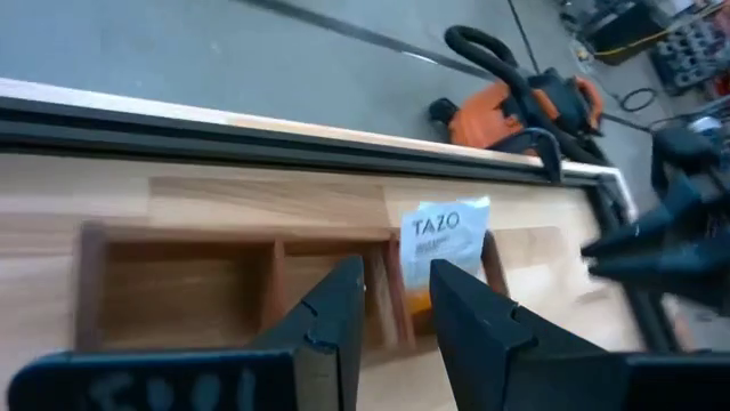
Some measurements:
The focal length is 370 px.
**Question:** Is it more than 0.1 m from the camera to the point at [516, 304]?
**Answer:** no

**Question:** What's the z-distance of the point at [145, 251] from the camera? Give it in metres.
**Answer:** 0.173 m

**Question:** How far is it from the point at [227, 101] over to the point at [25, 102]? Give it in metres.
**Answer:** 1.129 m

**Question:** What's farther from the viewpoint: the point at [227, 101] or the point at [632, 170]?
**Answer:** the point at [632, 170]

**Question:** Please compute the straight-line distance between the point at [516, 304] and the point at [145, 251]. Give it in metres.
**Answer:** 0.167 m

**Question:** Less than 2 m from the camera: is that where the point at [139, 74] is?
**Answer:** yes

